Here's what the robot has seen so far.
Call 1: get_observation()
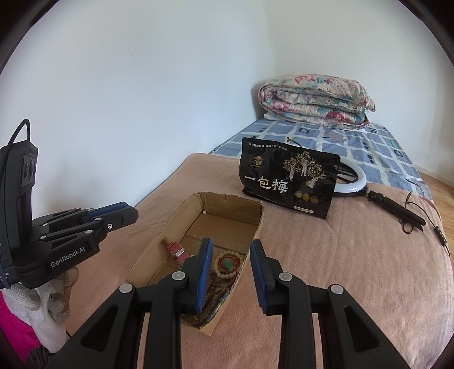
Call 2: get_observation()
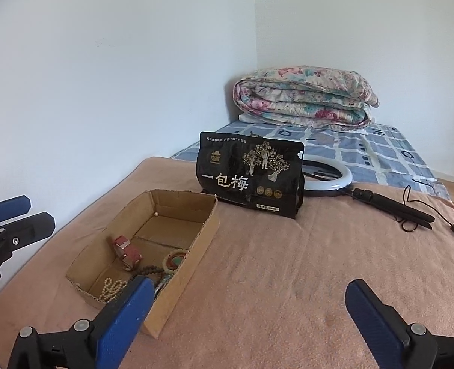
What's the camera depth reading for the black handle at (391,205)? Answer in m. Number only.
0.41

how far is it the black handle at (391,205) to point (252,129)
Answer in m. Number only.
0.79

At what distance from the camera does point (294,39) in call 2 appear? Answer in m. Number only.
1.31

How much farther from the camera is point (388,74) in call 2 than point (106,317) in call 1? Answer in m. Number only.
1.08

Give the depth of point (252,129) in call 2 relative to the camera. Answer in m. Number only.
1.11

